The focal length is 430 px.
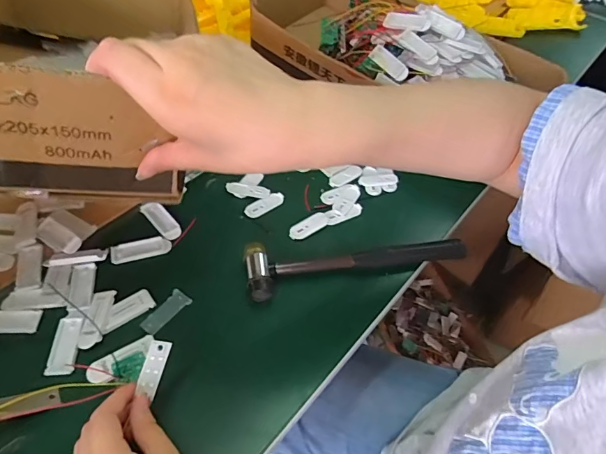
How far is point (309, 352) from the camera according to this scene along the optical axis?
46.2 cm

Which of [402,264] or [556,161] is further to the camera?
[402,264]

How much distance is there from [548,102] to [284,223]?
279 millimetres

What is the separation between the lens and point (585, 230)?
28.6 centimetres

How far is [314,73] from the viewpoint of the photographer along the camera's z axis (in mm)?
588

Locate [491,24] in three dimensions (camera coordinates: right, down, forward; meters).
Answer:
(0.344, -0.369, 0.774)

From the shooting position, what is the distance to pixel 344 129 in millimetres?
246

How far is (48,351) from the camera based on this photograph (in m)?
0.38

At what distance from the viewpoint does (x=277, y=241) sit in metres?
0.47

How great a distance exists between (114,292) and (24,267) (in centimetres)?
9.8

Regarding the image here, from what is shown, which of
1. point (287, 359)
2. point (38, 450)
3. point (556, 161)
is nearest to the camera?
point (556, 161)

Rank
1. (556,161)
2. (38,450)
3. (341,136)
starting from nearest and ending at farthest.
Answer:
(341,136) → (556,161) → (38,450)

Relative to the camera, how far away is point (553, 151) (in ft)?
0.97

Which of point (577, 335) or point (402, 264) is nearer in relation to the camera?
point (577, 335)

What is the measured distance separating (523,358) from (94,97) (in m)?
0.33

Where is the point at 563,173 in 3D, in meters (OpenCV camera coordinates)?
(0.178, -0.037, 0.290)

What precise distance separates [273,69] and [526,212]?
216 mm

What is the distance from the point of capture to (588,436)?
8.42 inches

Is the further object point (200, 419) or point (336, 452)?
point (336, 452)

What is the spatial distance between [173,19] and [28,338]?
1.456 feet

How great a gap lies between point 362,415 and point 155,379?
10.15 inches

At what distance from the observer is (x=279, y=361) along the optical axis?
1.492 ft

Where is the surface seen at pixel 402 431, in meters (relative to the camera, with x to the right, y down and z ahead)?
(0.112, 0.230, 0.480)
